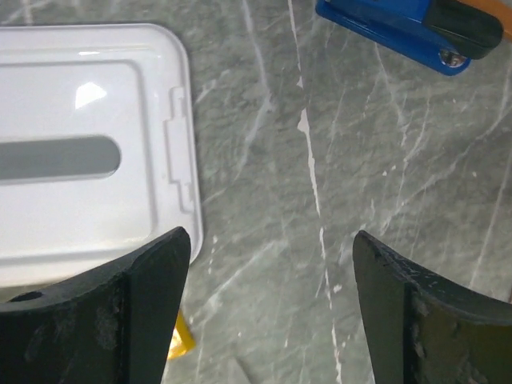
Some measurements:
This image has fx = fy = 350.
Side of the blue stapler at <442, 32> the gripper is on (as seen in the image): left
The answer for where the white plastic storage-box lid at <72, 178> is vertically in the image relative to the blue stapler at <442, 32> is down.
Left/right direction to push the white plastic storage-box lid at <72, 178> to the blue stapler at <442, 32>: right.
